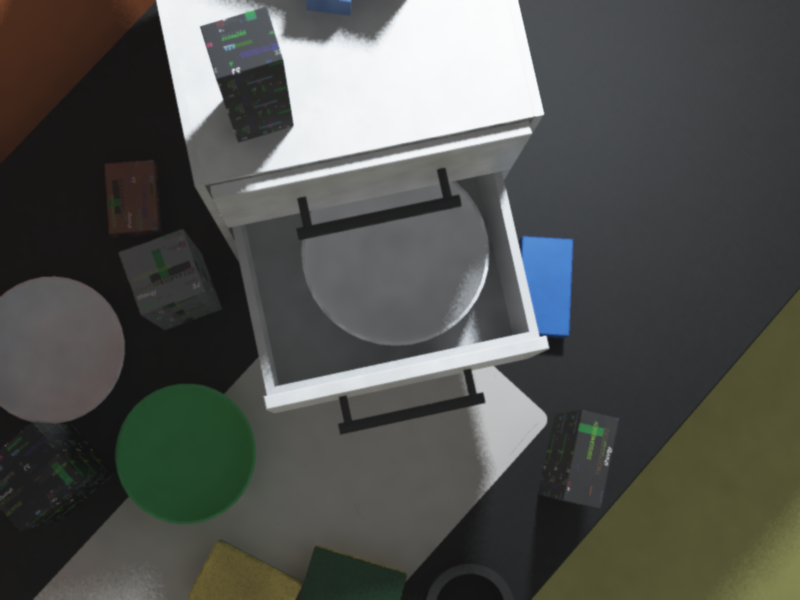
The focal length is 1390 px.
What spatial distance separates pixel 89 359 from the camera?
154.9 cm

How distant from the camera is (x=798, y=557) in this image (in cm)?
236.7

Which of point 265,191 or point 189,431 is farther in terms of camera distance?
point 189,431

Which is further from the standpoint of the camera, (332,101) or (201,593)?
(201,593)

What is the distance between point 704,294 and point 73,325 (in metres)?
0.716

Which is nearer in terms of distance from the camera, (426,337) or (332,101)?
(332,101)

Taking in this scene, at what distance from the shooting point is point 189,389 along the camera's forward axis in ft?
4.984

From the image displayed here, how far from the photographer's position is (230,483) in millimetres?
1529

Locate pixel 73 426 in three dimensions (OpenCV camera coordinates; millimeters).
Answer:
(-361, 140, 1535)

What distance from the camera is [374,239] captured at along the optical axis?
4.613 feet

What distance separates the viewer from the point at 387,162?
1112 mm

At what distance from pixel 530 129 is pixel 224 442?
1.962ft

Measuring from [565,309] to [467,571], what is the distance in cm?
30.7

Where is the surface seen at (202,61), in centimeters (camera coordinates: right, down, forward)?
(-15.7, -19.0, 110.5)

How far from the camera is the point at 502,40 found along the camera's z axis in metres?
1.116

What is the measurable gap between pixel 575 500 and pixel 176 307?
447 millimetres

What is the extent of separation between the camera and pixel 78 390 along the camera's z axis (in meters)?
1.542

